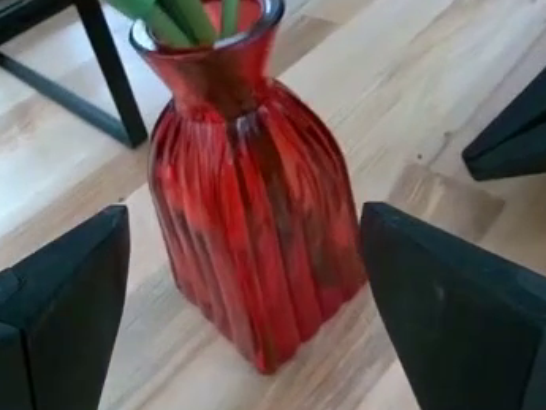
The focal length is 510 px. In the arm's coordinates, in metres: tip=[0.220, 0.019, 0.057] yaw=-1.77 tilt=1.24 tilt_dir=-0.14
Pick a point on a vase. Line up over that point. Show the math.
Vase: at (250, 181)
Going straight down, the gripper lands at: (280, 392)
Gap right in the picture ≈ 0.001 m
Gap up in the picture ≈ 0.025 m
Picture right, in the arm's axes = (cos(yaw), sin(yaw)) = (cos(-1.77), sin(-1.77)) = (-0.198, -0.980)
Picture up, in the arm's axes = (-sin(yaw), cos(yaw)) = (0.980, -0.198)
Move = gap right × picture right + gap up × picture up = 0.001 × (-0.198, -0.980) + 0.025 × (0.980, -0.198) = (0.024, -0.006) m
Target = tip + move = (0.220, 0.019) + (0.024, -0.006) = (0.244, 0.013) m
Length of the move = √(0.024² + (-0.006)²) = 0.025 m
Lined up before the move (within 0.02 m)? 0.025 ≥ 0.02, so no
